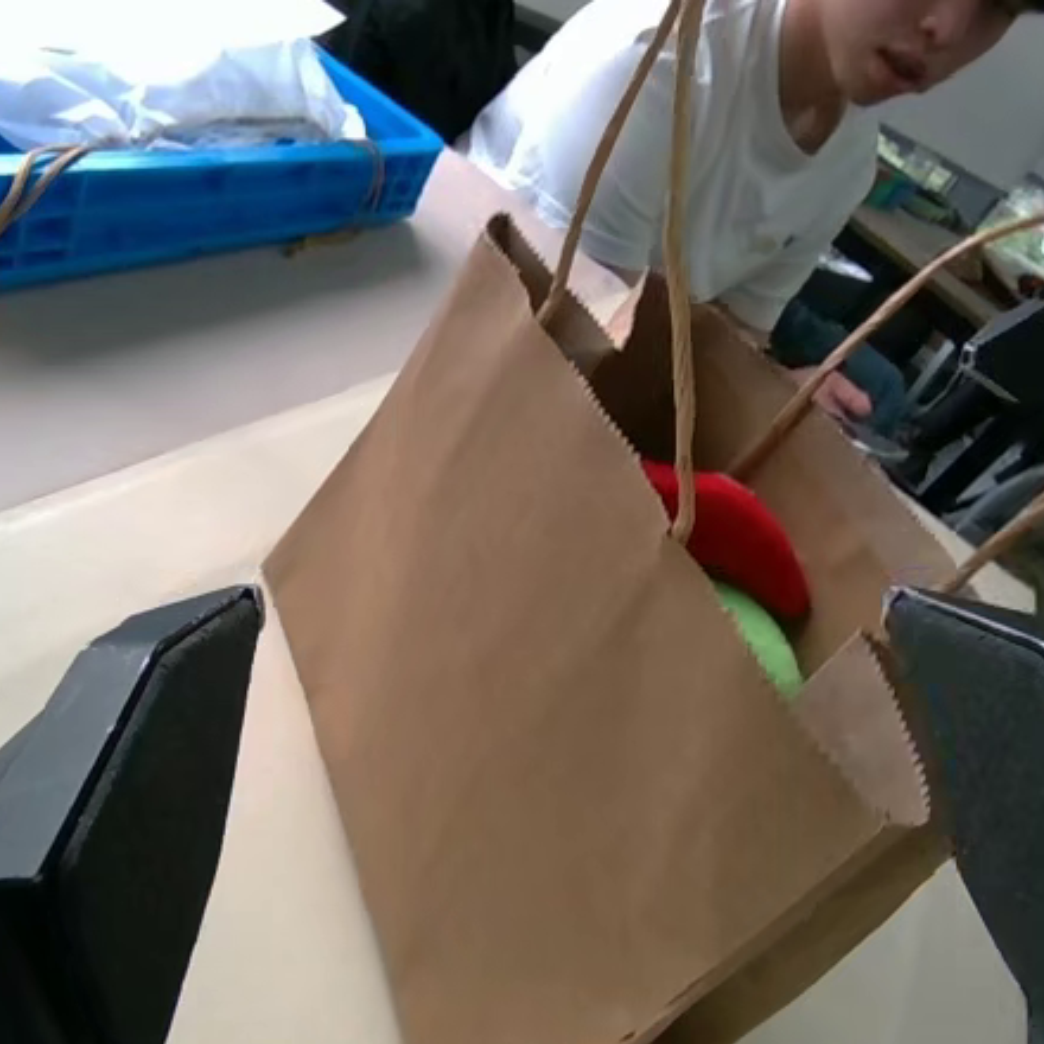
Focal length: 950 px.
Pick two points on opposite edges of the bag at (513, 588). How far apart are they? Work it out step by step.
Physical size: about 18.8 cm
Edges: (292, 653), (884, 480)
Apparent size = sqrt((884 - 292)^2 + (653 - 480)^2) = 617 px
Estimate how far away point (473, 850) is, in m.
0.22
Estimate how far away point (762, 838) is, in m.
0.16
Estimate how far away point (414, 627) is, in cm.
25.0
